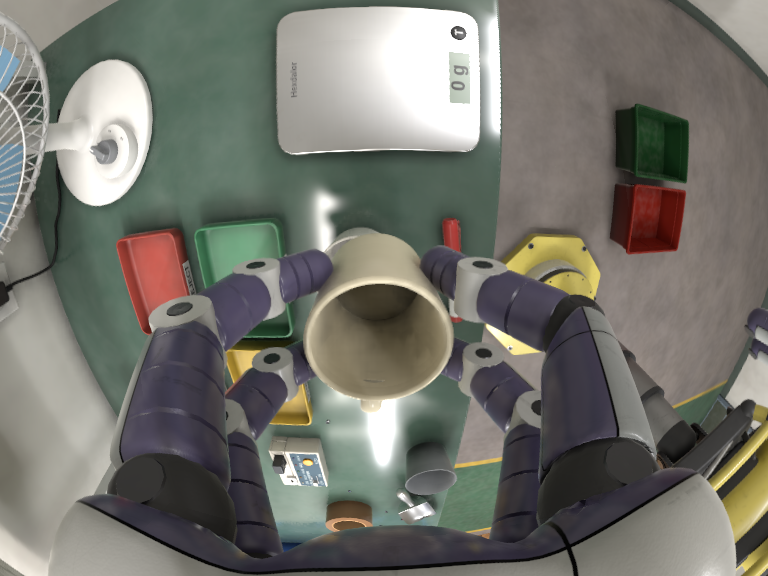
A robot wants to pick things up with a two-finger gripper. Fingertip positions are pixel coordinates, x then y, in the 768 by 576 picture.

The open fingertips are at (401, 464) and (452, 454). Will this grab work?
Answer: Yes

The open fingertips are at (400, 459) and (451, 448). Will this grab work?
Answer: No

